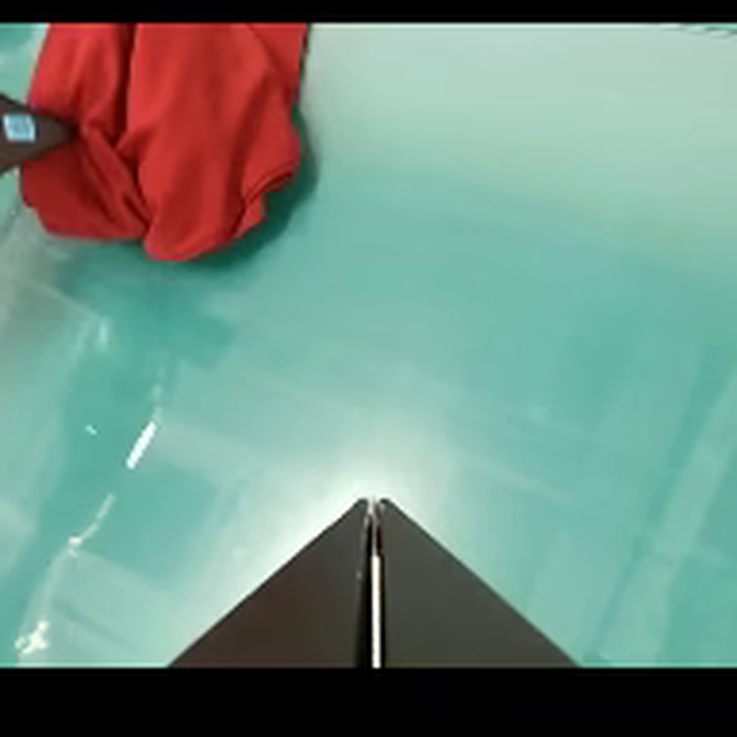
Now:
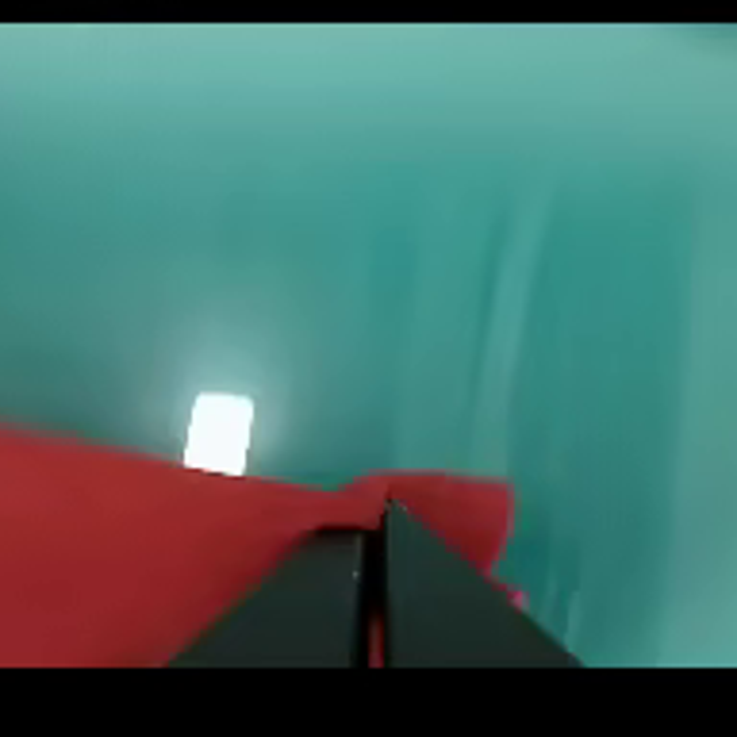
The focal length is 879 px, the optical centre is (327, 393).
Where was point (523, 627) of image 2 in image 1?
on the gripper
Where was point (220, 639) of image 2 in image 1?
on the gripper
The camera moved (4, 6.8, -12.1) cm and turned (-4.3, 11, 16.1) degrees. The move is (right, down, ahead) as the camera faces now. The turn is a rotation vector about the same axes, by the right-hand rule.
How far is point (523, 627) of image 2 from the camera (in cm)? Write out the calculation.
Match in image 1: it moves with the camera, so can't triangulate
Depth ≈ 11.6 cm
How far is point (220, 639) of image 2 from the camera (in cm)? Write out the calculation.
Match in image 1: it moves with the camera, so can't triangulate
Depth ≈ 11.0 cm
